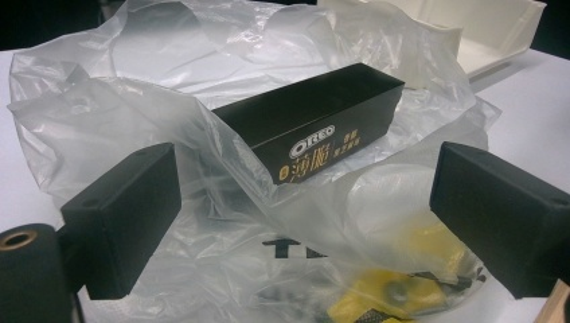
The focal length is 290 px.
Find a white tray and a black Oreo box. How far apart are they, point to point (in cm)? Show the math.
White tray: pixel (496, 26), depth ≈ 47.9 cm
Black Oreo box: pixel (316, 124), depth ≈ 18.9 cm
Difference across the image ≈ 38.6 cm
Depth difference = 47.9 - 18.9 = 29.0 cm
Straight-line distance = √(difference across the image² + depth difference²) = √(38.6² + 29.0²) = 48.3 cm
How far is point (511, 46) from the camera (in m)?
0.466
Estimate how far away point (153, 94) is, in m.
0.117
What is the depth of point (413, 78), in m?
0.290
